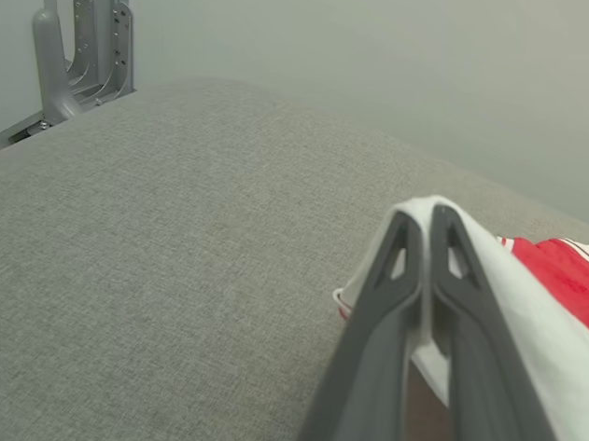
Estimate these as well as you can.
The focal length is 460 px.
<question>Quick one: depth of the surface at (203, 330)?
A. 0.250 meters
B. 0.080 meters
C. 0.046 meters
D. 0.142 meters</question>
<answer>A. 0.250 meters</answer>
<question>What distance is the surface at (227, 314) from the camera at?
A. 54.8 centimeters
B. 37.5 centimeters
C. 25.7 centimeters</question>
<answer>C. 25.7 centimeters</answer>
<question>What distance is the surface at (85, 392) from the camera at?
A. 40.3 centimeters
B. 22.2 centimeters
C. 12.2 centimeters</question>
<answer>B. 22.2 centimeters</answer>
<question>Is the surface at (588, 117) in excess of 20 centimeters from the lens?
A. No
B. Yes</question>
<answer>B. Yes</answer>
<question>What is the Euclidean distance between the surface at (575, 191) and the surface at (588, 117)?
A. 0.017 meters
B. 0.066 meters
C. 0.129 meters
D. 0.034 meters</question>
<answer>C. 0.129 meters</answer>
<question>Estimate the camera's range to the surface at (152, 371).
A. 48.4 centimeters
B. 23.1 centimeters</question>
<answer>B. 23.1 centimeters</answer>
